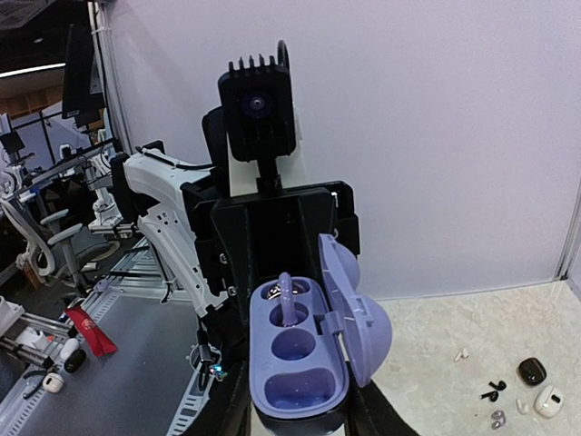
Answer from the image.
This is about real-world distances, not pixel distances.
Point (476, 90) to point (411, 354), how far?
49.0 cm

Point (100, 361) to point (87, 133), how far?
388.9 cm

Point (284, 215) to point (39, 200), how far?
337.2 cm

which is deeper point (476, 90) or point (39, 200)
Point (39, 200)

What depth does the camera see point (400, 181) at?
56.2 cm

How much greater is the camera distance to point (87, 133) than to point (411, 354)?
288.2 cm

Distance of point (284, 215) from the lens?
17.6 cm

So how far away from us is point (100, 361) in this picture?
54.1 cm

